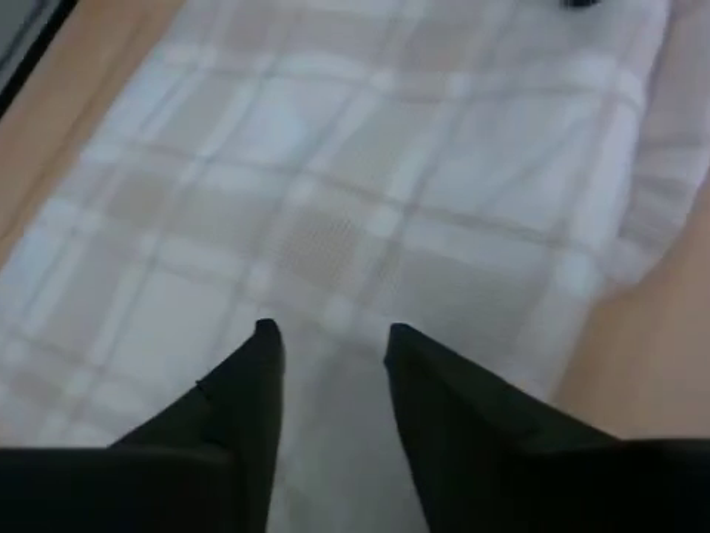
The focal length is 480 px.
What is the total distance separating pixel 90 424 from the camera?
0.561 ft

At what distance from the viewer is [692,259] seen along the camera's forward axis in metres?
0.136

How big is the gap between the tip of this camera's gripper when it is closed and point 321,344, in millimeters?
45

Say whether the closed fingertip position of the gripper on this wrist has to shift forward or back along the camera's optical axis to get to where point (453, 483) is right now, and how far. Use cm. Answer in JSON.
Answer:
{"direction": "back", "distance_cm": 3.5}

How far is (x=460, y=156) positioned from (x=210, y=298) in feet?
0.330

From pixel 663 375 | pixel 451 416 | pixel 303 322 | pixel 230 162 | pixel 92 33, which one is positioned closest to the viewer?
pixel 451 416

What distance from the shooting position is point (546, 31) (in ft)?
0.551

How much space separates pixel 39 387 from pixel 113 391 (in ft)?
0.133

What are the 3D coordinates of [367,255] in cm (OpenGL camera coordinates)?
(0.4, 0.4, -15.9)

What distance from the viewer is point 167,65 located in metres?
0.231

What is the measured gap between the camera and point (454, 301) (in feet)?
0.487

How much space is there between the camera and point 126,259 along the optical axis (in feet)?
0.639

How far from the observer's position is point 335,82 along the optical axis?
192 millimetres

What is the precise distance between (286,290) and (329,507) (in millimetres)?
68

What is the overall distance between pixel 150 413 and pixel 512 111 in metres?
0.161

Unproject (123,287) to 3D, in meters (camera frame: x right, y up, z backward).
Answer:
(-0.096, -0.009, -0.190)

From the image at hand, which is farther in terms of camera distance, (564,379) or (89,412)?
(89,412)

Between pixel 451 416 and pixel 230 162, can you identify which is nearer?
pixel 451 416

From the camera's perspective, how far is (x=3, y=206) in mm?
239

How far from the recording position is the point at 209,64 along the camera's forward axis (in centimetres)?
22.1

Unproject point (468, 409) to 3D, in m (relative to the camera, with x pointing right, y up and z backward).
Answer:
(0.016, -0.020, -0.070)

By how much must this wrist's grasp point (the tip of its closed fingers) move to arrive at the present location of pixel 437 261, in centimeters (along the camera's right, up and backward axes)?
(2.6, 2.0, -4.3)

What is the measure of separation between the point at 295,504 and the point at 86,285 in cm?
13.0

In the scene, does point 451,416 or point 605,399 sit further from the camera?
point 605,399

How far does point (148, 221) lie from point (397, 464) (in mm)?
140

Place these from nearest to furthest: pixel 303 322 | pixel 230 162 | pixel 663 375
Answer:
pixel 663 375 → pixel 303 322 → pixel 230 162

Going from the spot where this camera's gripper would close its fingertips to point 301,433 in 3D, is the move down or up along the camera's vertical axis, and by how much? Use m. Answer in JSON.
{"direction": "down", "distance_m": 0.032}
